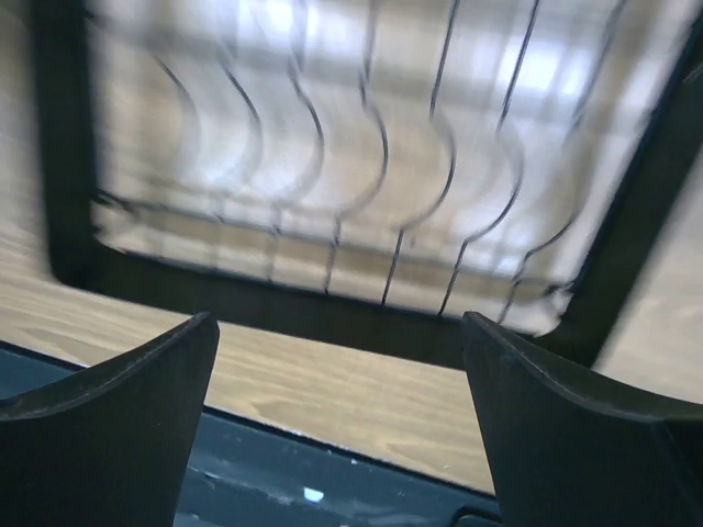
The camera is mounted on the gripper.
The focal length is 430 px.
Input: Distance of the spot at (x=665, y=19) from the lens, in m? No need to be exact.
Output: 0.22
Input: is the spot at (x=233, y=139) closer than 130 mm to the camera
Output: No.
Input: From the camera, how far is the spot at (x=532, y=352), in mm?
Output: 102
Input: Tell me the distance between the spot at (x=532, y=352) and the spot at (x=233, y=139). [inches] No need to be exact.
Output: 9
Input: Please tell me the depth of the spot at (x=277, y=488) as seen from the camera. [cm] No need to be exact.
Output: 37
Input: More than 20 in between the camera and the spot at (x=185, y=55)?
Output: No.
